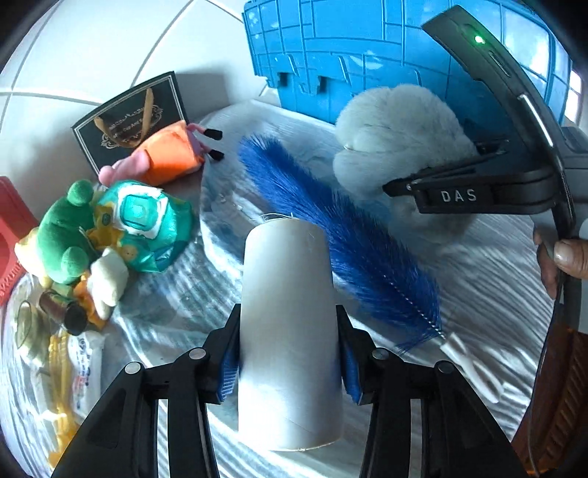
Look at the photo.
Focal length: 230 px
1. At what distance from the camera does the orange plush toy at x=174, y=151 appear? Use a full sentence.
The distance from the camera to the orange plush toy at x=174, y=151 is 27.8 centimeters.
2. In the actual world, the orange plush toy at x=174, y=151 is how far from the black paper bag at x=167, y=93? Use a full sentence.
distance from the orange plush toy at x=174, y=151 to the black paper bag at x=167, y=93 is roughly 28.2 centimeters
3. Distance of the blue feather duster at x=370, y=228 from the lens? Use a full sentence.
The camera depth at the blue feather duster at x=370, y=228 is 19.1 centimeters.
